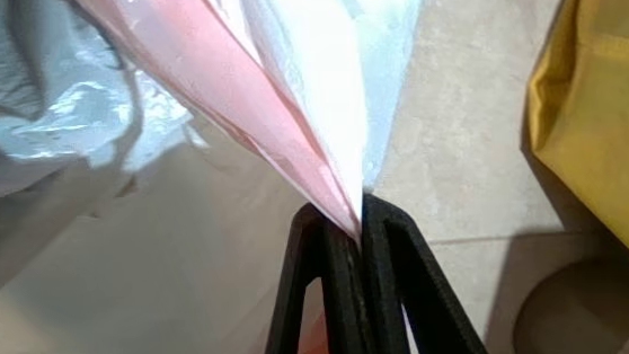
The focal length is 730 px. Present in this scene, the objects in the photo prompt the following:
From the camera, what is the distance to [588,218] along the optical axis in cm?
66.3

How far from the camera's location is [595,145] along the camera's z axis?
53.6 cm

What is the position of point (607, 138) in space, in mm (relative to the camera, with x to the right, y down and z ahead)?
(207, -27, 528)

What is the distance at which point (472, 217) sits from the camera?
582mm

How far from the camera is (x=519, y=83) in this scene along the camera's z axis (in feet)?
1.860

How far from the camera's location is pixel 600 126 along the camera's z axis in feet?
1.741

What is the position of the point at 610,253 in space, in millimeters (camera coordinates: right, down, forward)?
(275, 72, 684)

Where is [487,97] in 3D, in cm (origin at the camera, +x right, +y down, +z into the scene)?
(12.7, -5.8, 55.4)

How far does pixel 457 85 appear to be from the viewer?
53.4 cm

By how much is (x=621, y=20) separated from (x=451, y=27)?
0.381 feet

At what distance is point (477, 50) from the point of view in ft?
1.755

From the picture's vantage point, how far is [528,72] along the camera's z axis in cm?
56.7

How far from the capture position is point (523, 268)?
63.4cm
